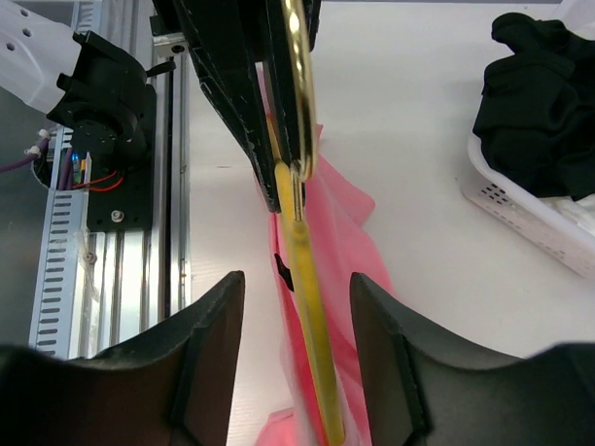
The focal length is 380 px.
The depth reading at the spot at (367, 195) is 46.9 centimetres.
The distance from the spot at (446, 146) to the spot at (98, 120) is 41.3 centimetres.
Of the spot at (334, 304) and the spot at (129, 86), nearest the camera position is the spot at (129, 86).
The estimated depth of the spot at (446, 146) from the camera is 50.8 centimetres.
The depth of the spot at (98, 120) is 34.2 centimetres.
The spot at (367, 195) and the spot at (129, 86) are 28.2 centimetres apart.
